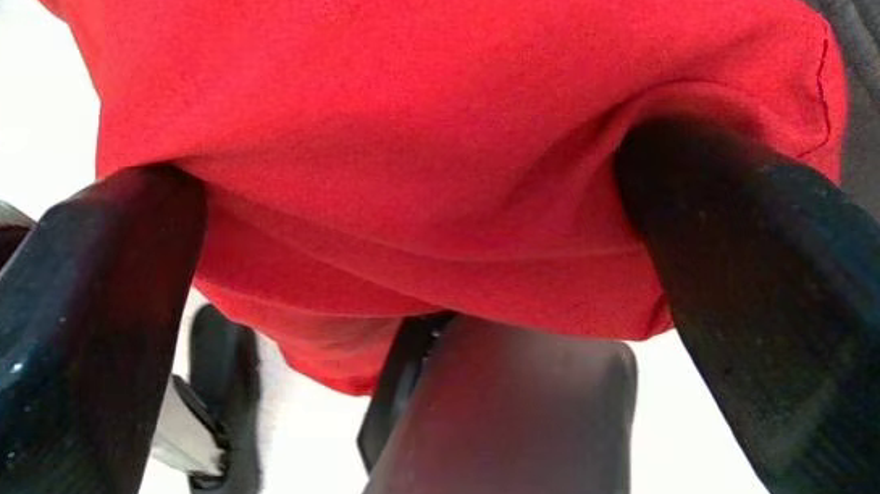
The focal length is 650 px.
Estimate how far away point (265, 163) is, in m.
0.08
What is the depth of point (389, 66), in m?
0.07
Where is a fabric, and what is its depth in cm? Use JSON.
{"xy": [401, 31], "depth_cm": 7.5}
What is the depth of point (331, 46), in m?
0.07
